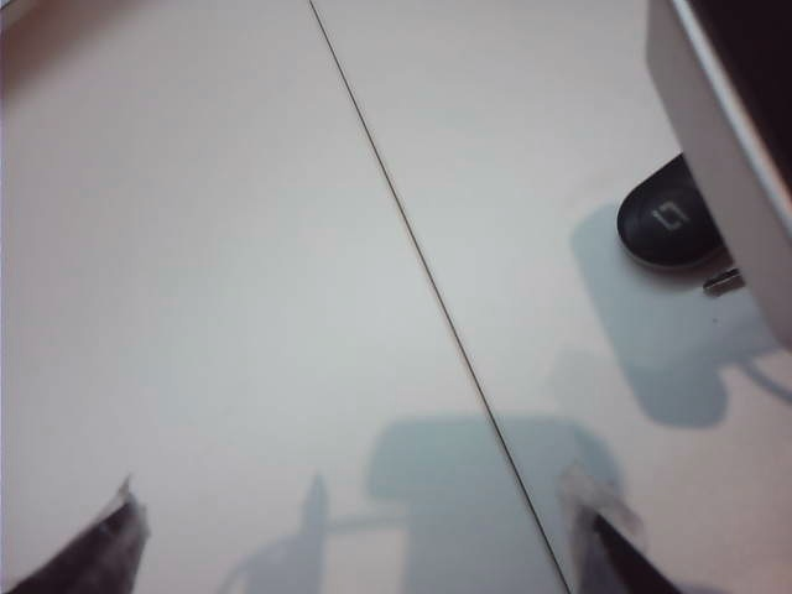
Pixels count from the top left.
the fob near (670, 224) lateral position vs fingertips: Right: 9.6 centimetres.
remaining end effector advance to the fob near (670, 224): 11.2 centimetres.
